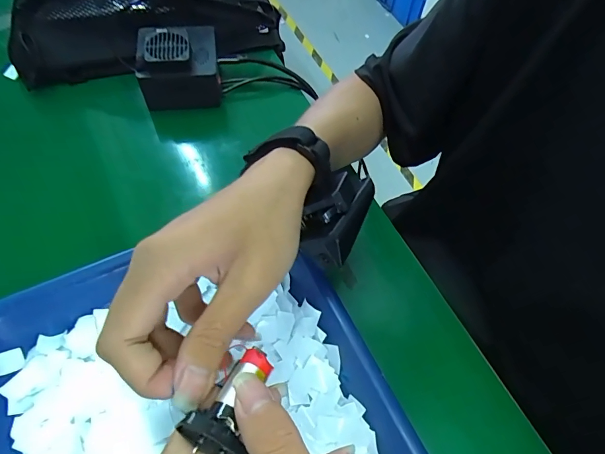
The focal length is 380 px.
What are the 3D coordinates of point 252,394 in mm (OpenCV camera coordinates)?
(-21, 69, 159)

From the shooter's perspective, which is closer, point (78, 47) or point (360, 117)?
point (360, 117)

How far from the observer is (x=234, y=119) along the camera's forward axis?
1.490 feet

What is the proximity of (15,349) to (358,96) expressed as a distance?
33.4 centimetres

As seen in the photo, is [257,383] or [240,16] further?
[240,16]

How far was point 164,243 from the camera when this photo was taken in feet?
0.56

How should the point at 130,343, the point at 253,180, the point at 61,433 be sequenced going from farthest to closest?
the point at 61,433, the point at 253,180, the point at 130,343

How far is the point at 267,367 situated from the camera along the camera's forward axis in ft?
0.59

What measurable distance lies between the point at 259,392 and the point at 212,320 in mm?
39

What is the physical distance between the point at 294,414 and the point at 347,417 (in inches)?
1.41

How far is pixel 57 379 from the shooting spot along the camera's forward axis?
265mm

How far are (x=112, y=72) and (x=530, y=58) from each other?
1.322 feet

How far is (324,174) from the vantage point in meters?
0.24

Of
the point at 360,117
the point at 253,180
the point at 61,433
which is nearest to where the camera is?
the point at 253,180

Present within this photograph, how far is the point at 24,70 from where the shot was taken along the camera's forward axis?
392 millimetres

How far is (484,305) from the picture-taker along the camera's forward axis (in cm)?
29.5

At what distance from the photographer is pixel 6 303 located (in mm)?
265

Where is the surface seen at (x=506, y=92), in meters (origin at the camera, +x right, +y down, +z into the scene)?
(0.128, -0.084, 0.241)

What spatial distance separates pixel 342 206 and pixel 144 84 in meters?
0.26

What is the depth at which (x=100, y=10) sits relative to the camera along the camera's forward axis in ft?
1.29

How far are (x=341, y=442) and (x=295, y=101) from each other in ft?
1.20

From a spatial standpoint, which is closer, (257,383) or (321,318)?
(257,383)

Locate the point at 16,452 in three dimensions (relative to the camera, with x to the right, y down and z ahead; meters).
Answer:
(-0.180, 0.142, 0.242)
